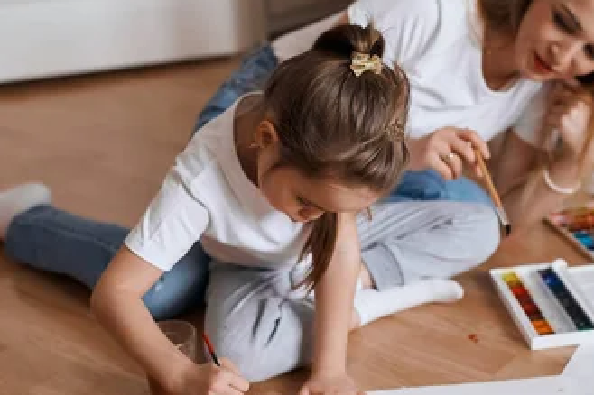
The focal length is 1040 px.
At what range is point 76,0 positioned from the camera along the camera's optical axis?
2.53 metres

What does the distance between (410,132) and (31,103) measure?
1240 mm

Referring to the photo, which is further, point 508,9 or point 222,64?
point 222,64

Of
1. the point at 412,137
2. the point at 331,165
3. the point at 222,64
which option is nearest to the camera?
the point at 331,165

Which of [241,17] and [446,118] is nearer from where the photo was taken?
[446,118]

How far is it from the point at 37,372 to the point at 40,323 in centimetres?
13

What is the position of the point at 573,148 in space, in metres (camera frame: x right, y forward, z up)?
(0.42, 1.54, 0.07)

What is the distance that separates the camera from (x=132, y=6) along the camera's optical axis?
2.57 metres

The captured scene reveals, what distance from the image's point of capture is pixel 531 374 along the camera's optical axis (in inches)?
51.0

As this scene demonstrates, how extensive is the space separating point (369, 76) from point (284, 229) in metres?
0.33

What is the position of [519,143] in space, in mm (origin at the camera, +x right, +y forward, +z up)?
(353, 1634, 87)

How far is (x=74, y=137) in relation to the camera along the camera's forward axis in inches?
87.4

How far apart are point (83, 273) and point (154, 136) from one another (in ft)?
2.28

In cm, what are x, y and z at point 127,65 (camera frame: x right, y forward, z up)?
(-42, 263, 33)

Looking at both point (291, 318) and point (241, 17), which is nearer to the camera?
point (291, 318)

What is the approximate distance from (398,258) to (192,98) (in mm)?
1062

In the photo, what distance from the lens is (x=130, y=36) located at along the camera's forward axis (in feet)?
8.52

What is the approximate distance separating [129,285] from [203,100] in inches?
49.0

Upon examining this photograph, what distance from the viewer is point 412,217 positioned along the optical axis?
154cm

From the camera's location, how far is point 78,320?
4.96 feet

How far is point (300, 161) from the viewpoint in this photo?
106 centimetres

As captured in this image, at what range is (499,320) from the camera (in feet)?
4.72

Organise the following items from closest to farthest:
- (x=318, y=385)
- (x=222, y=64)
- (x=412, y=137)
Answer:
(x=318, y=385)
(x=412, y=137)
(x=222, y=64)
